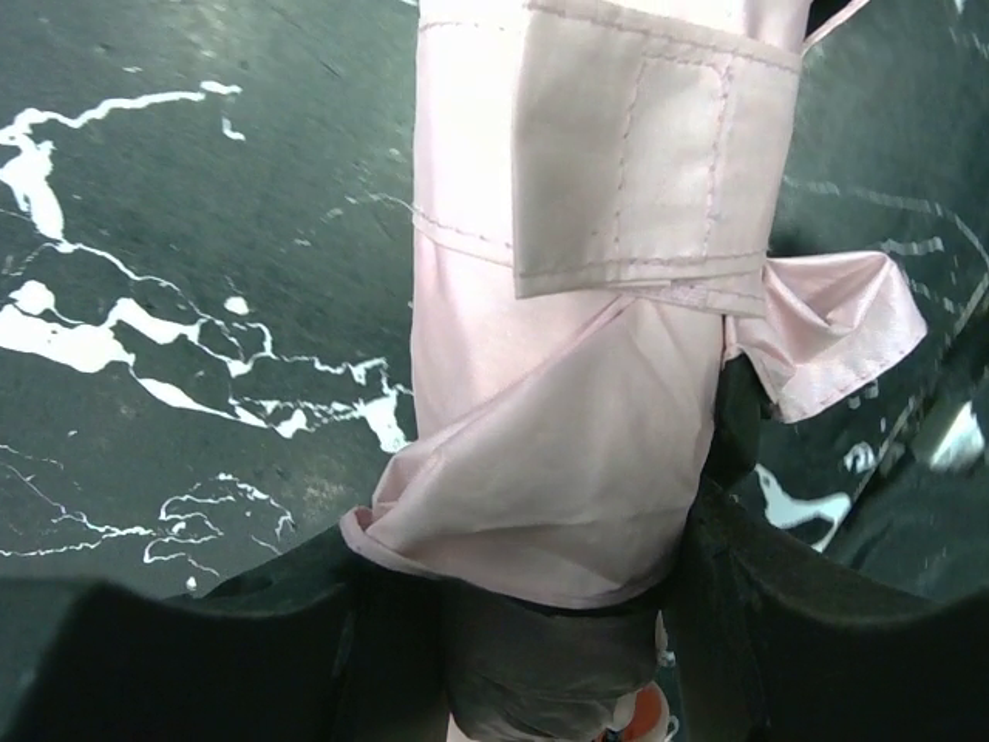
Question: What distance lies between the pink fabric near [603, 108] and the tips of the gripper? Round it.
Answer: 3 inches

